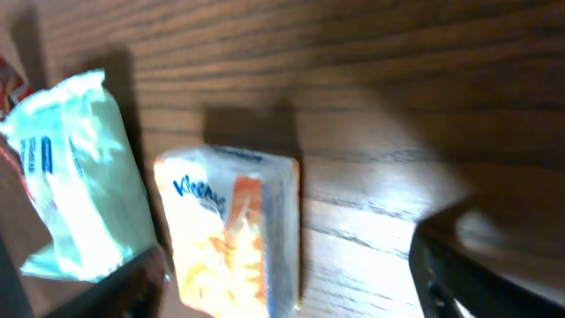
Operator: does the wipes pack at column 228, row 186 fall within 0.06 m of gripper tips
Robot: Yes
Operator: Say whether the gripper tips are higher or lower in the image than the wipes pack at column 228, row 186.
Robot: Lower
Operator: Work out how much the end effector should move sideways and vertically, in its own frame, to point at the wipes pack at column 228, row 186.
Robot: Left by 0.017 m and up by 0.023 m
